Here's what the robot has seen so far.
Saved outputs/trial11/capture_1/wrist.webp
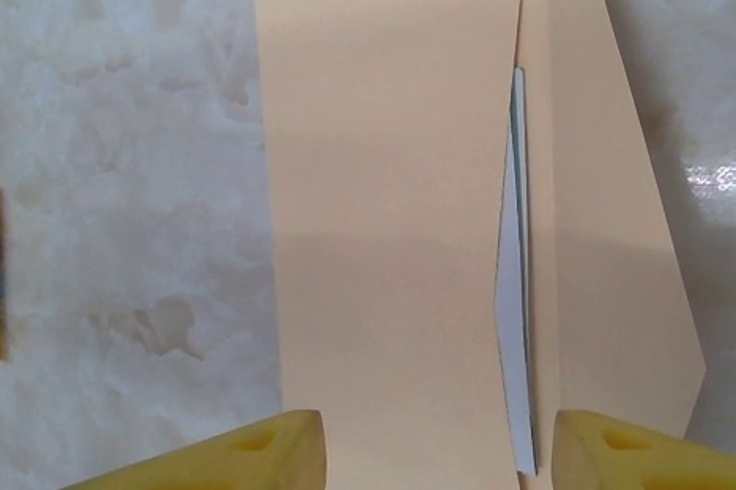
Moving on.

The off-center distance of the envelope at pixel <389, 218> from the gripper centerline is 1.5 centimeters to the left.
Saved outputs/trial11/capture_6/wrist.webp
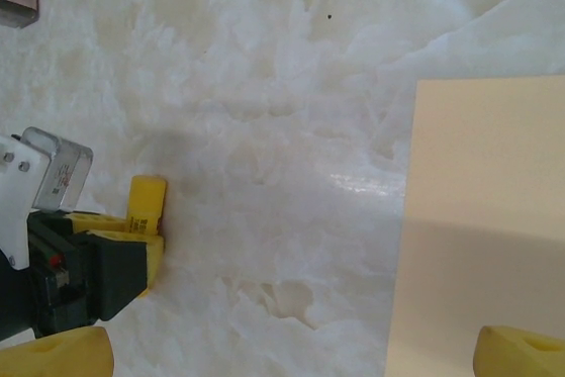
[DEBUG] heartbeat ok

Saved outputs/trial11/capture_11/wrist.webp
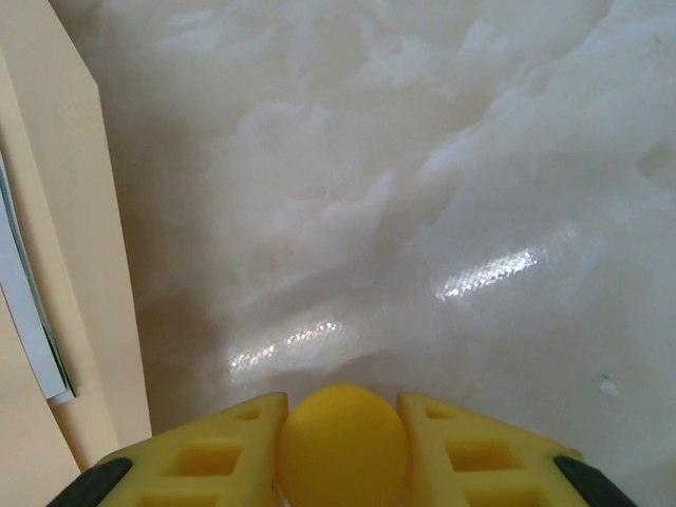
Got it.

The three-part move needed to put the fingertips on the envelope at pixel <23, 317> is 8.8 centimeters to the left, 0.8 centimeters up and 2.8 centimeters forward.
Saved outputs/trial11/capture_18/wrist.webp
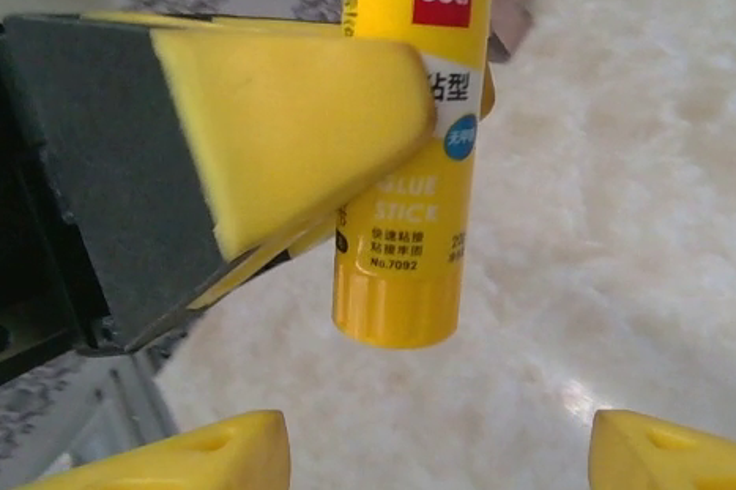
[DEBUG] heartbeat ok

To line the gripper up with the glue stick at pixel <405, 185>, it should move 0.5 centimeters to the left and 3.1 centimeters up.
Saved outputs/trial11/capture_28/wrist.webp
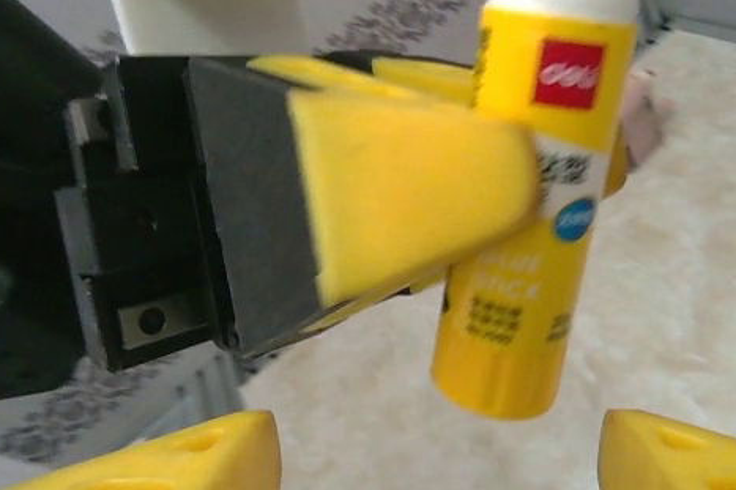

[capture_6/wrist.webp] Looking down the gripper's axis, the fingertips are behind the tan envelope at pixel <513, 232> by 8.0 centimeters.
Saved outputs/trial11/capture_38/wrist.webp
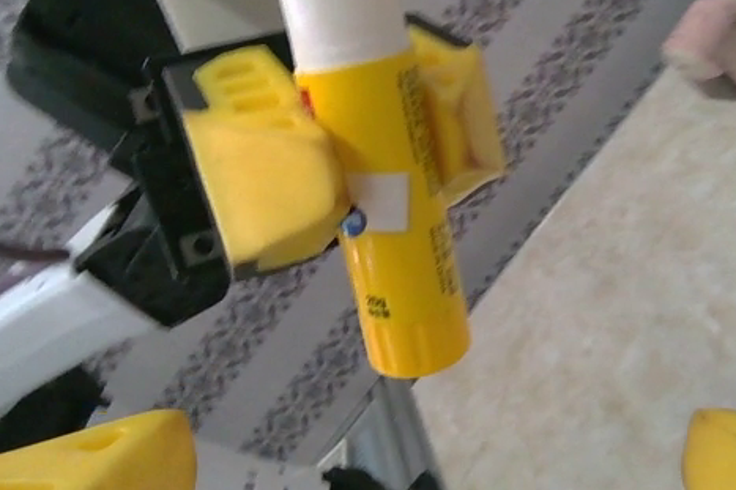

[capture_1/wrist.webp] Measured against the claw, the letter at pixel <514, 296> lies right.
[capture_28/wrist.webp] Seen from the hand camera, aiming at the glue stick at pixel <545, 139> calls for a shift up.
